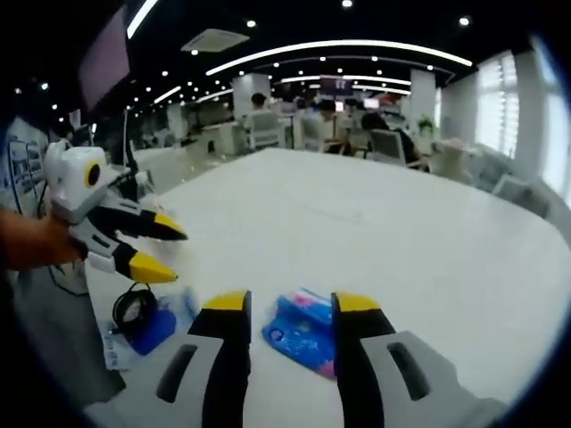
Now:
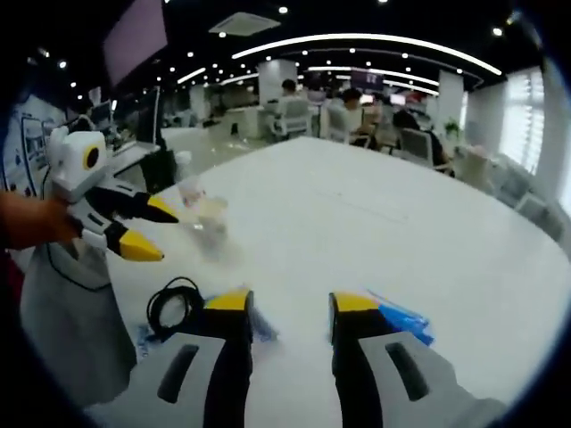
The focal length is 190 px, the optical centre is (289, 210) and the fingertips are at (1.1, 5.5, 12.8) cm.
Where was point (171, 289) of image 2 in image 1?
[135, 292]
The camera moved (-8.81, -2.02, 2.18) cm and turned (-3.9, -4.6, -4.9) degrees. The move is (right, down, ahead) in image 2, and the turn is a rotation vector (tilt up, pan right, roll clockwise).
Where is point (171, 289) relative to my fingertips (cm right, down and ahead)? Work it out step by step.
In image 1: (135, 292)
Lens distortion: too large to triangulate
Depth: about 25.2 cm
Right of the camera: about -19.6 cm
Down from the camera: about 13.2 cm
From the fingertips = (right, down, depth) - fingertips = (-19.6, 13.2, 25.2) - (1.1, 5.5, 12.8) = (-20.7, 7.7, 12.4) cm
Would closing now pinch that exact spot? no
